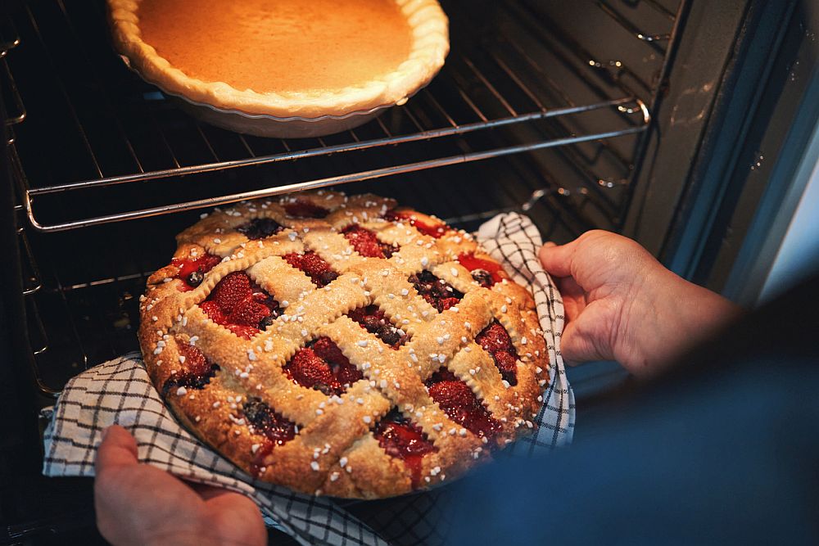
how long is the metal rack bar located at (x=334, y=178) actually, not in the image
Answer in cm. Tell me briefly. About 43.0 cm, I think.
